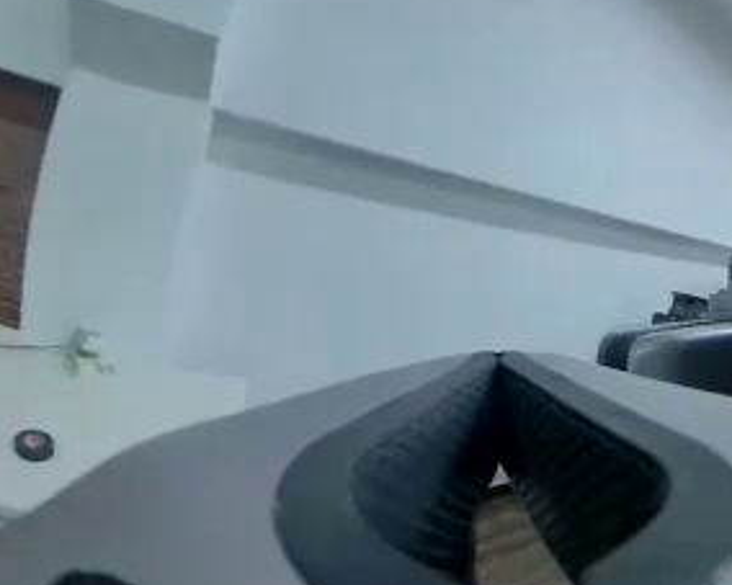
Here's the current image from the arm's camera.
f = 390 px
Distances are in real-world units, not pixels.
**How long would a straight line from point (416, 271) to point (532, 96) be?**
about 730 mm

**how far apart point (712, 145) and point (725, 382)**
about 2324 mm

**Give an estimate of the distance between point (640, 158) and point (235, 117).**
about 1573 mm

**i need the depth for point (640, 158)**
about 1338 mm

